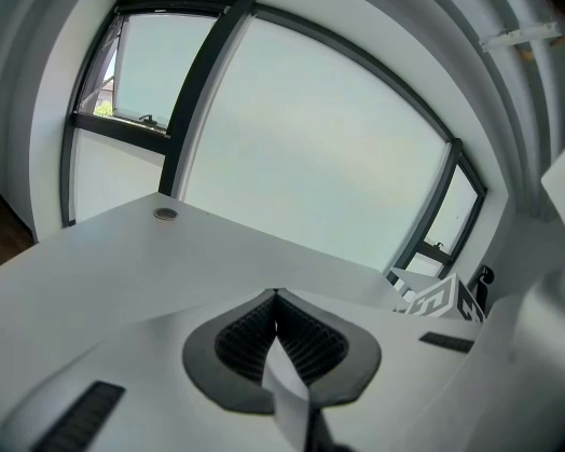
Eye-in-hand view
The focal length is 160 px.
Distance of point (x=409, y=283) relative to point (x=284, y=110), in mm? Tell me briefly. The distance of point (x=284, y=110) from point (x=409, y=283) is about 1044 mm.
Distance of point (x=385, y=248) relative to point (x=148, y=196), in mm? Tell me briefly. The distance of point (x=148, y=196) from point (x=385, y=248) is about 1369 mm.
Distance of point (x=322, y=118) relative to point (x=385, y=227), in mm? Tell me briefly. The distance of point (x=385, y=227) from point (x=322, y=118) is about 807 mm.
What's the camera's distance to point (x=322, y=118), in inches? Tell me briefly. Point (x=322, y=118) appears at a camera distance of 27.9 in.
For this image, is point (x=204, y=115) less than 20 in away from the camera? No.
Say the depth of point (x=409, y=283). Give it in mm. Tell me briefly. From where the picture was taken, point (x=409, y=283) is about 680 mm away.
